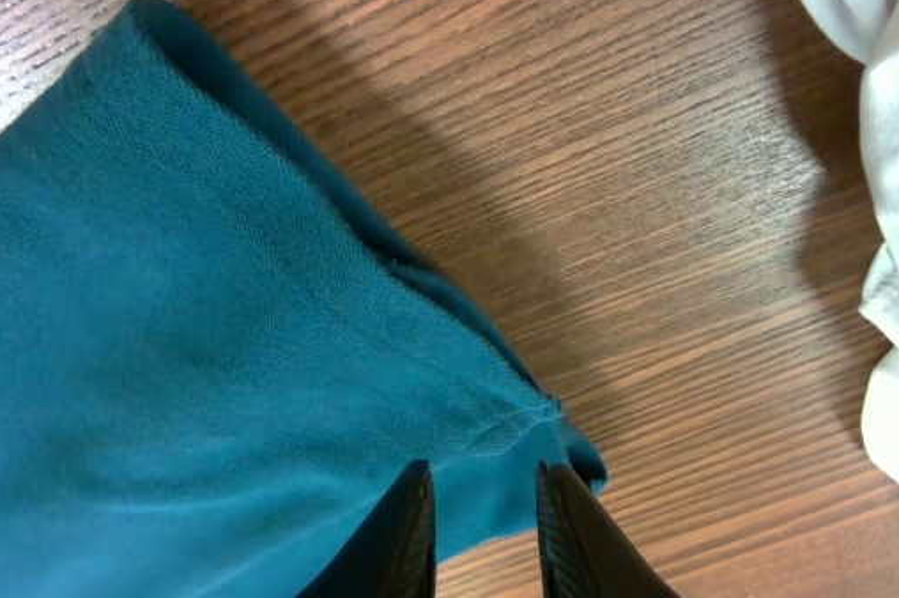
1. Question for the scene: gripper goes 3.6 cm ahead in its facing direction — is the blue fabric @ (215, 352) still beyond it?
Yes.
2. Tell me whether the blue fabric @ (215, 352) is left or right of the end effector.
Left.
